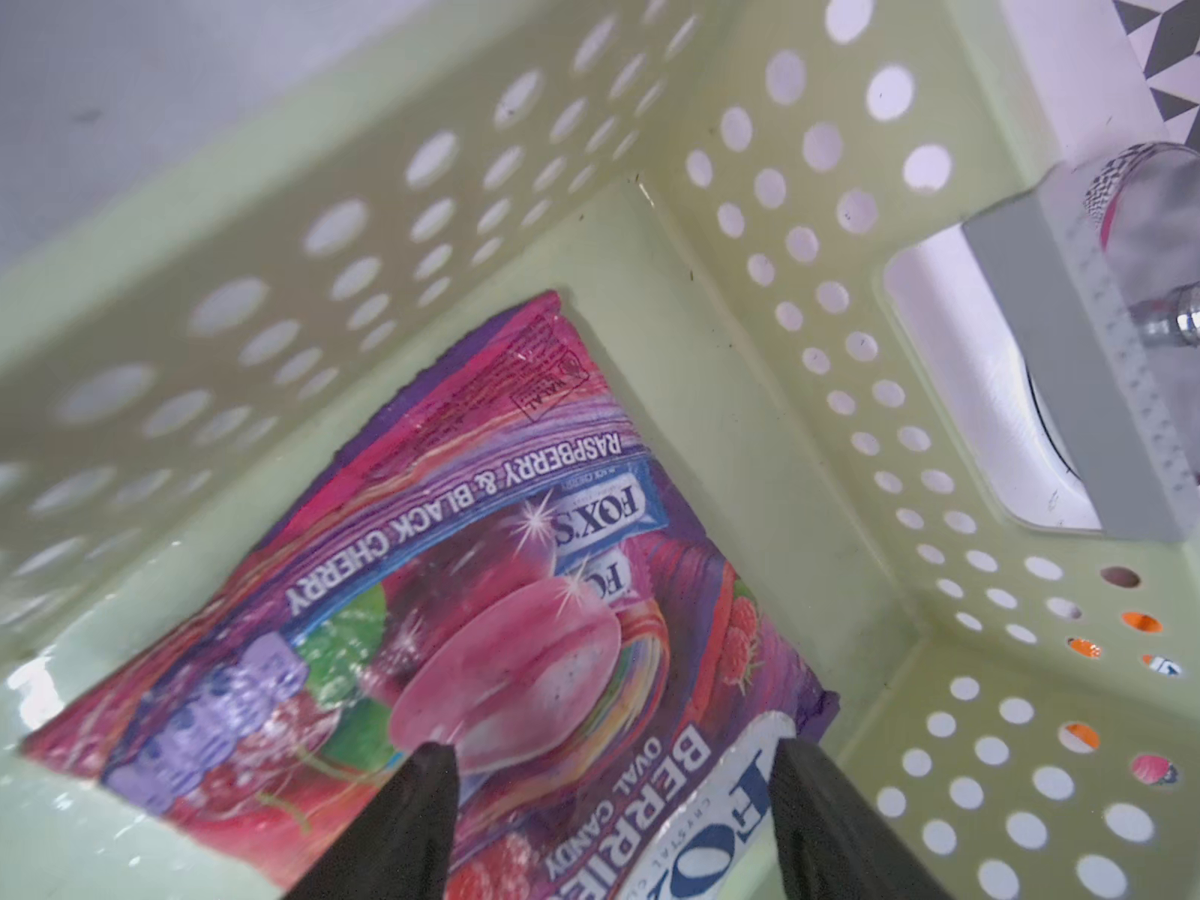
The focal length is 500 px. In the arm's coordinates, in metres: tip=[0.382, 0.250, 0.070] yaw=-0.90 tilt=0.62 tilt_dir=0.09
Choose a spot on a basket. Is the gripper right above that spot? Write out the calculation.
Basket: at (374, 235)
Where the gripper would land: (559, 696)
Offset right in the image ≈ -0.043 m
Offset up in the image ≈ 0.084 m
Image right, in the arm's axes = (cos(yaw), sin(yaw)) = (cos(-0.90), sin(-0.90)) = (0.622, -0.783)
Image up, in the arm's axes = (-sin(yaw), cos(yaw)) = (0.783, 0.622)
Move = offset right × image right + offset up × image up = -0.043 × (0.622, -0.783) + 0.084 × (0.783, 0.622) = (0.039, 0.086) m
New position = tip + move = (0.382, 0.250) + (0.039, 0.086) = (0.421, 0.336) m
Distance to move = √(0.039² + 0.086²) = 0.094 m
Lined up (within 0.02 m)? 0.094 ≥ 0.02, so no
